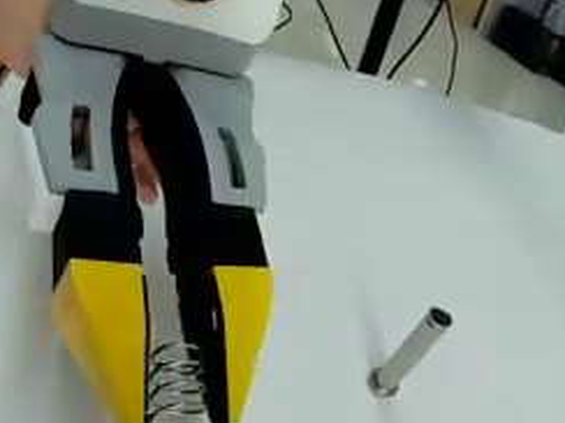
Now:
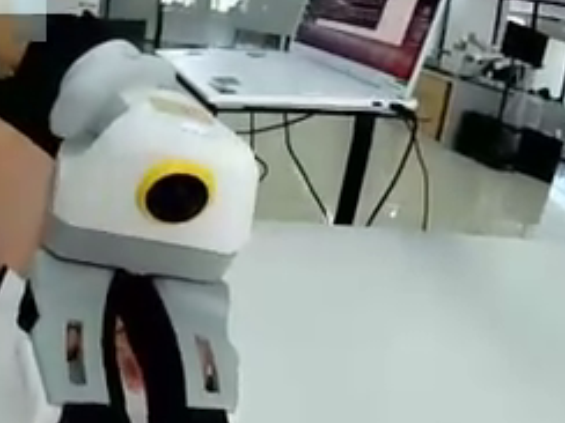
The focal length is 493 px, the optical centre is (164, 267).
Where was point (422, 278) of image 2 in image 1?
[439, 142]
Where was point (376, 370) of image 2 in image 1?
[378, 221]
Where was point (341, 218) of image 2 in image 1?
[364, 67]
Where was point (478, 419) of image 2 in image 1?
[477, 293]
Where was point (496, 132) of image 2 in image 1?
[534, 33]
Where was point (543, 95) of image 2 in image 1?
out of view
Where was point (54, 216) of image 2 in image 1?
moved
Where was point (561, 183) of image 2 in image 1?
out of view
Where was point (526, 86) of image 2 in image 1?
out of view
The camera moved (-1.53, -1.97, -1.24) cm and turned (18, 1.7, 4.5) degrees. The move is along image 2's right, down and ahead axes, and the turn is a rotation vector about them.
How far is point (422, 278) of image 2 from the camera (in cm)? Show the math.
Match in image 1: (439, 142)
Lens distortion: too large to triangulate
Estimated depth ≈ 49.9 cm
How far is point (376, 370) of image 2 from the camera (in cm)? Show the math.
Match in image 1: (378, 221)
Lens distortion: too large to triangulate
Estimated depth ≈ 35.1 cm
